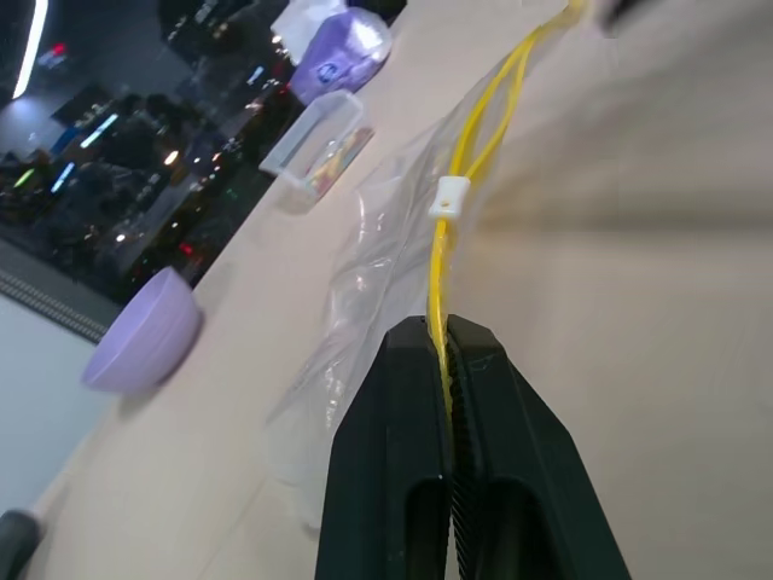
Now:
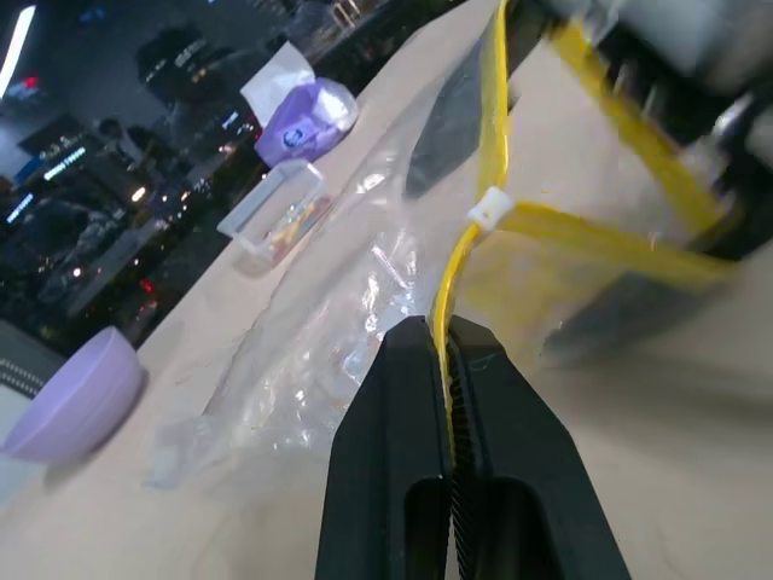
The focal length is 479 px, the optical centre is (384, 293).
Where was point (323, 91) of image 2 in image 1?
[355, 21]
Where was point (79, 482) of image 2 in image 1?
[149, 415]
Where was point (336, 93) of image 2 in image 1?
[369, 23]
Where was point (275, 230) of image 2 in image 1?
[317, 165]
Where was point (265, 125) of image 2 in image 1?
[297, 62]
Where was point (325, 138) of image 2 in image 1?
[360, 71]
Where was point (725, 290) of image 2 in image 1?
out of view
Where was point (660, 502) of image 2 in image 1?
out of view
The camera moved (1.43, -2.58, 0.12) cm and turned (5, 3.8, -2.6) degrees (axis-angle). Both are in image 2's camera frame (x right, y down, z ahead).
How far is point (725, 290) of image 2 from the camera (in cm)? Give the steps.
Match in image 1: out of view, so can't triangulate
Depth ≈ 13.1 cm
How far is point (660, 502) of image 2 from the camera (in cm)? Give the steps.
Match in image 1: out of view, so can't triangulate
Depth ≈ 10.9 cm
